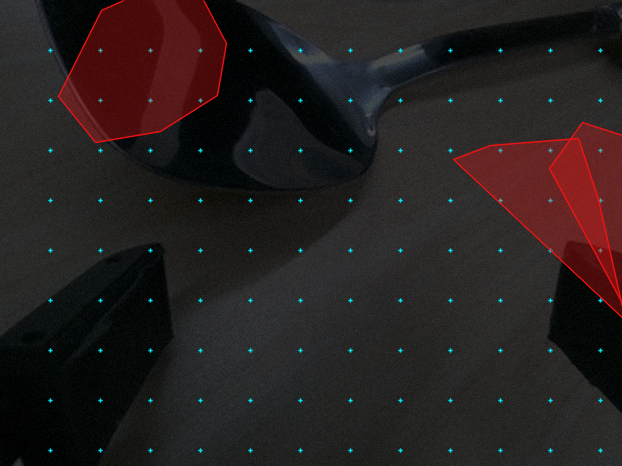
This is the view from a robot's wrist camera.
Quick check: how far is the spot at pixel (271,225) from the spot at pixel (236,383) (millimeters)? Somewhere around 45 mm.
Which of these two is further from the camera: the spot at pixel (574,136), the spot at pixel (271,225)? I think the spot at pixel (574,136).
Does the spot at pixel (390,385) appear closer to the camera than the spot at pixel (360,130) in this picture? Yep.
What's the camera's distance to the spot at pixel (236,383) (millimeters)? Close to 102 mm.
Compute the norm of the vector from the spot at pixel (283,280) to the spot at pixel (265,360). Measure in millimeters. Roughly 22 mm in a straight line.
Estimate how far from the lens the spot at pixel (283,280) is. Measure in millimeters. 117 mm from the camera.
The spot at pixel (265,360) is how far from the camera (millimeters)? It's about 106 mm away.
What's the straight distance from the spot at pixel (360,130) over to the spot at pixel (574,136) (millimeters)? Somewhere around 98 mm.
